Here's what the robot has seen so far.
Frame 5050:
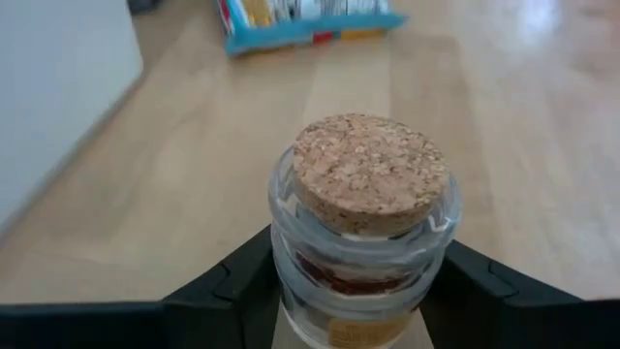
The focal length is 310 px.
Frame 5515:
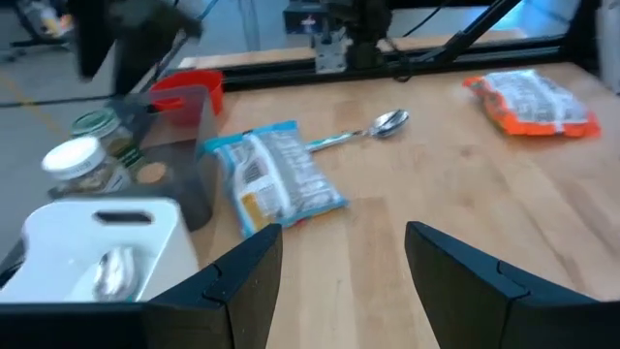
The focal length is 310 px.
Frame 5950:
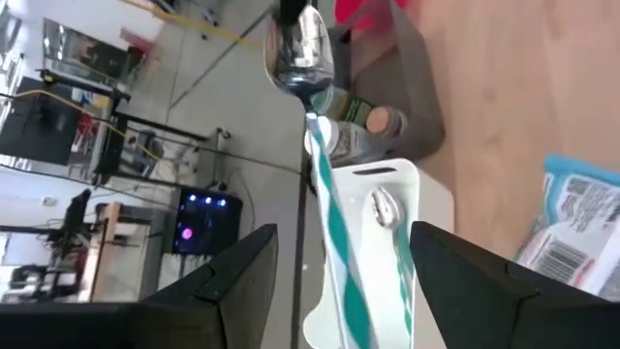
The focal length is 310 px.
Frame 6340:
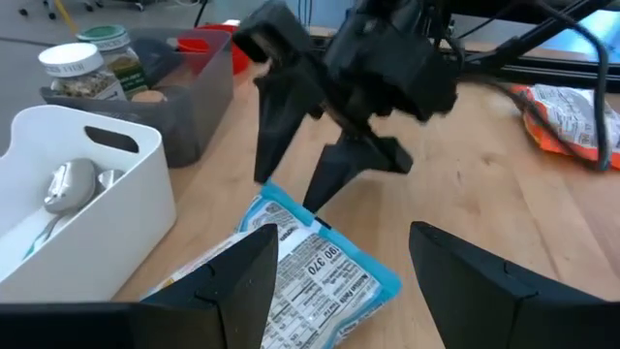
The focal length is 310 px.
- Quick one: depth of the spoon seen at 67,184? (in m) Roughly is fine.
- 0.27 m
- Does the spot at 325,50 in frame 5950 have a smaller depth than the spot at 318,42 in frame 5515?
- Yes
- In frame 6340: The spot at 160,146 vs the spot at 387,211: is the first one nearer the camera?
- Yes
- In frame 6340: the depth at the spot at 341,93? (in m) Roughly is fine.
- 0.23 m
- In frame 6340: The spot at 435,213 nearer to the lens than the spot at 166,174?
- No
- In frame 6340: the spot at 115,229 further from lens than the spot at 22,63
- No
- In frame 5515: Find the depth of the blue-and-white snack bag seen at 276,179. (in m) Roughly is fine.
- 0.33 m
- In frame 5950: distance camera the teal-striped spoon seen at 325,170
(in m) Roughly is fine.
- 0.14 m
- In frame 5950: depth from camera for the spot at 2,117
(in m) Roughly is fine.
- 2.02 m
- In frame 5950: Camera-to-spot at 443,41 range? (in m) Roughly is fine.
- 0.38 m
